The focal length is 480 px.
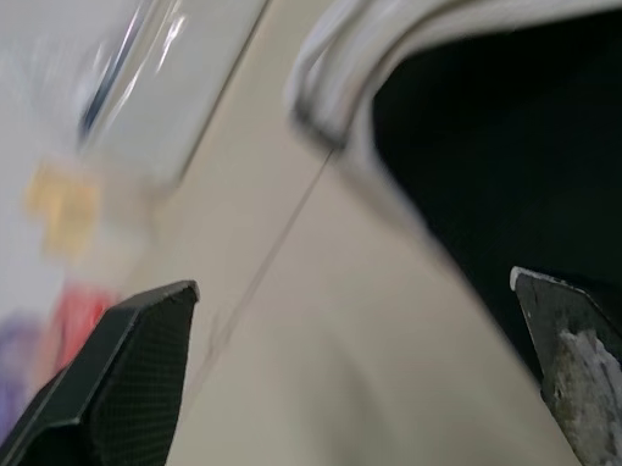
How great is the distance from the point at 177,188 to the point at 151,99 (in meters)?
0.077

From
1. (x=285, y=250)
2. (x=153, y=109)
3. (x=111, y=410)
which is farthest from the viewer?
(x=153, y=109)

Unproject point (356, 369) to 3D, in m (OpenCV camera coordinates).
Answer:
(0.017, 0.052, 0.179)

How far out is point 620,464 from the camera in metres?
0.066

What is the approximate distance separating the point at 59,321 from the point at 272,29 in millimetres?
355

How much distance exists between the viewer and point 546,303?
3.42 inches

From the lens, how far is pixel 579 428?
0.076m

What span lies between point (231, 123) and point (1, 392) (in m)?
0.330

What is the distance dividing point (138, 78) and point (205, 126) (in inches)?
2.52

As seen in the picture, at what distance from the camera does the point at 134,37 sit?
1.352 ft

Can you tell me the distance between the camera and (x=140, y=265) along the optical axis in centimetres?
42.8

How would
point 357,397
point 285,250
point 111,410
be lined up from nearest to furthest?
point 111,410
point 357,397
point 285,250

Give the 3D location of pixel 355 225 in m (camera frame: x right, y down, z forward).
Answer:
(0.020, -0.003, 0.214)

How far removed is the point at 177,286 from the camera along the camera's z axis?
99 mm

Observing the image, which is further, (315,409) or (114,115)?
(114,115)

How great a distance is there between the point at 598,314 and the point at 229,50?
1.278 ft

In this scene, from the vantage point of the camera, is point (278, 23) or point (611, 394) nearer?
point (611, 394)

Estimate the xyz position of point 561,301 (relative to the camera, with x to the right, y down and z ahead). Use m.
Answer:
(0.044, 0.012, 0.081)

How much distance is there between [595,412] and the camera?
0.234ft

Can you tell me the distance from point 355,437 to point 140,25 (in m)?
0.387

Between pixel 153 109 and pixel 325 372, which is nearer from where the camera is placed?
pixel 325 372

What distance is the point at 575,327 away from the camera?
77mm

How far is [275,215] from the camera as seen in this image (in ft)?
0.934
